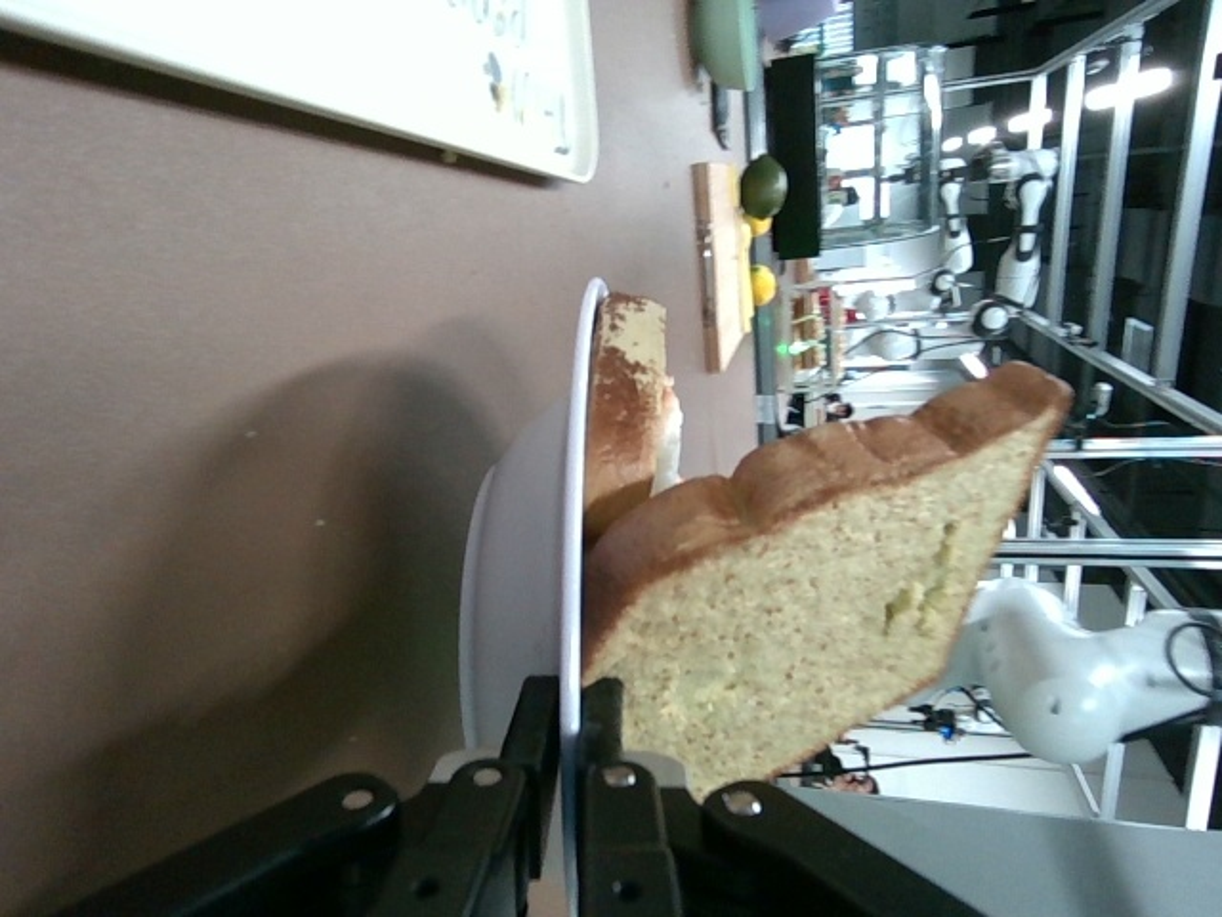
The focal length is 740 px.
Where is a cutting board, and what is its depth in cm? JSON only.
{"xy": [722, 253], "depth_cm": 89.2}
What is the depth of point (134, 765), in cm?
14.4
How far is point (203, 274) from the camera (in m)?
0.163
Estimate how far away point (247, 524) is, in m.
0.174
